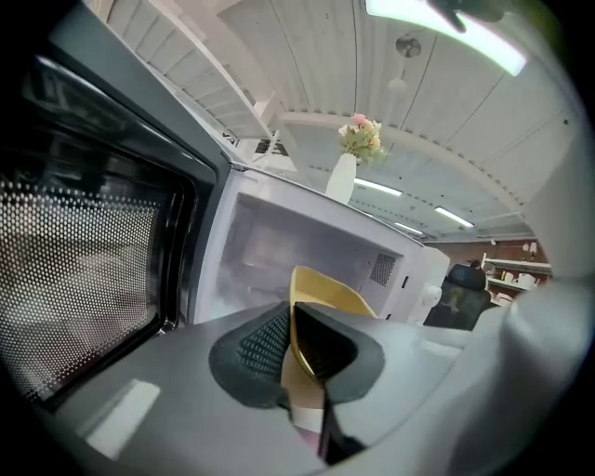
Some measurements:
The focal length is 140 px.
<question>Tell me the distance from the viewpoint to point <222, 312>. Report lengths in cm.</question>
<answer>18.0 cm</answer>
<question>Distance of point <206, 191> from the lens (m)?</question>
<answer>0.111 m</answer>
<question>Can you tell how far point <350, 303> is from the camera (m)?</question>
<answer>0.182 m</answer>
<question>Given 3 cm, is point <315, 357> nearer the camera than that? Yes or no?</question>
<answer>no</answer>
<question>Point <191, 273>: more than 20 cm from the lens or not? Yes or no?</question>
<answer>no</answer>
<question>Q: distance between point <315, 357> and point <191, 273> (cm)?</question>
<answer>13.8 cm</answer>
